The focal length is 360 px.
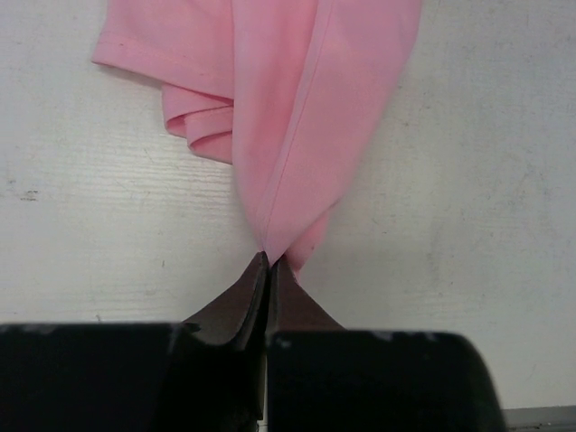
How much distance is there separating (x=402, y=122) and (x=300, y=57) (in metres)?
0.09

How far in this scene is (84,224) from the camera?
0.20 m

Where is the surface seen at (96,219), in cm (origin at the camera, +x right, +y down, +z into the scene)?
(-11.1, 0.2, 20.4)

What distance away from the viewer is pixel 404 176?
0.773 ft

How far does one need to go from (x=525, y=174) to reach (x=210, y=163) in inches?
8.61

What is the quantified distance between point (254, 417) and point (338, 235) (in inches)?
6.41

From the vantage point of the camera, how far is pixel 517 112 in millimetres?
251

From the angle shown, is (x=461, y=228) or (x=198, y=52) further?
(x=461, y=228)

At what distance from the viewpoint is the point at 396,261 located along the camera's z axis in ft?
0.77

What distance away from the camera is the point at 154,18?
0.21 m

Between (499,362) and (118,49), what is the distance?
318 millimetres

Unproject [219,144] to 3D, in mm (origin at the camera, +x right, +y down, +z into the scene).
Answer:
(-41, -43, 214)

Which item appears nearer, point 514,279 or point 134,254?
point 134,254

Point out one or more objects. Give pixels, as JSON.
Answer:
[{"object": "cloth", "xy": [297, 125]}]

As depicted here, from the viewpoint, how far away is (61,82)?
0.20 metres

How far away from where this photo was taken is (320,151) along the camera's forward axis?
170 millimetres

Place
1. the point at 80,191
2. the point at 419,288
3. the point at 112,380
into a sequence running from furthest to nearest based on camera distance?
the point at 419,288 > the point at 80,191 > the point at 112,380

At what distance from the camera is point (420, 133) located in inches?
9.38
